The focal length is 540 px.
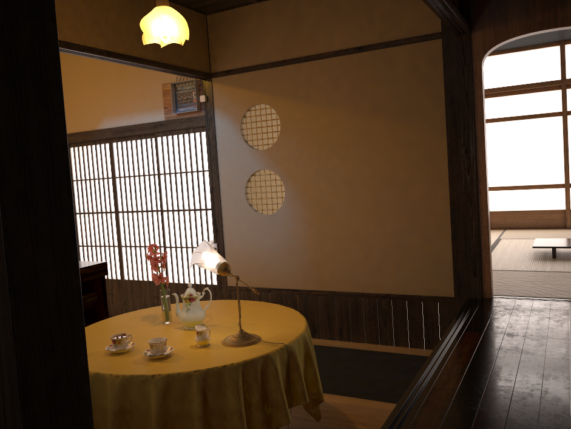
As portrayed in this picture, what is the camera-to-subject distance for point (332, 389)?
12.2 ft

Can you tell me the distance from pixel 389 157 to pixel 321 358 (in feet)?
5.62

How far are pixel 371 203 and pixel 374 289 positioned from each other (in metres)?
0.73

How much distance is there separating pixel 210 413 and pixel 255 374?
25 cm

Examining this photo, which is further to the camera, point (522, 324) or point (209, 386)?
point (522, 324)

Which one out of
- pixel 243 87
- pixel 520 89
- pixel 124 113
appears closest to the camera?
pixel 243 87

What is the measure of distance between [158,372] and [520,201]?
1090 cm

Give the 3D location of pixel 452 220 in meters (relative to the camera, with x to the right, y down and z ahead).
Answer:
(1.30, 0.05, 4.20)

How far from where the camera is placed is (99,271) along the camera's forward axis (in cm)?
369

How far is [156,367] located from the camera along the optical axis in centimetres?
237

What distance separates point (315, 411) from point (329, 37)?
2.97 m

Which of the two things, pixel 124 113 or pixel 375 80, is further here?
pixel 124 113

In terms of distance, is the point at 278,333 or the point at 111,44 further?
the point at 111,44

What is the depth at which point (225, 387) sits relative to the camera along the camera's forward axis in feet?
7.71

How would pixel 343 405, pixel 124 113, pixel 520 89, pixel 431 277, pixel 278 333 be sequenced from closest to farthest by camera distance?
pixel 278 333
pixel 343 405
pixel 431 277
pixel 124 113
pixel 520 89

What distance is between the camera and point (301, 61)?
15.2 ft

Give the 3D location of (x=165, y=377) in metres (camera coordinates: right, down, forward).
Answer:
(-0.51, 0.69, 2.29)

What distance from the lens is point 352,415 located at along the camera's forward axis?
3.32 meters

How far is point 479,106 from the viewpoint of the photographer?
4031mm

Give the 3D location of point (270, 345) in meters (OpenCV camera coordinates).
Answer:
(-0.07, 0.62, 2.58)

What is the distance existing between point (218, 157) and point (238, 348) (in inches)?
113

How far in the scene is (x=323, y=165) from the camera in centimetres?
466

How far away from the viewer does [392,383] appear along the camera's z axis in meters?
3.76
